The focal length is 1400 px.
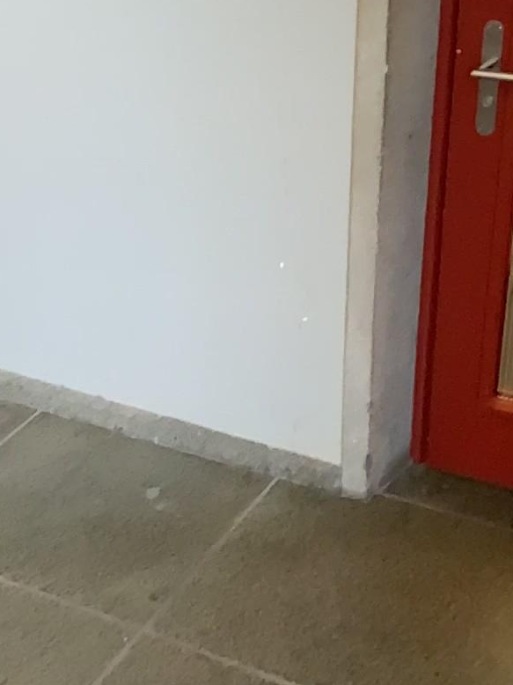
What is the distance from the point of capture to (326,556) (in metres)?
3.08

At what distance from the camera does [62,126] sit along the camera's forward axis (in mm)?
3247

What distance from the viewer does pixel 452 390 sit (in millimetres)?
3248

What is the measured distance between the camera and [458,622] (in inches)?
114

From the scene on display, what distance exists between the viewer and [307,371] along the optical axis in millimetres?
3209

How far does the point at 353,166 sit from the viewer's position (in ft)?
9.40

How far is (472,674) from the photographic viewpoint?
9.01ft

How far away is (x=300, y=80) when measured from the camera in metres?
2.89

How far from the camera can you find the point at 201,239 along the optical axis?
3.20 m
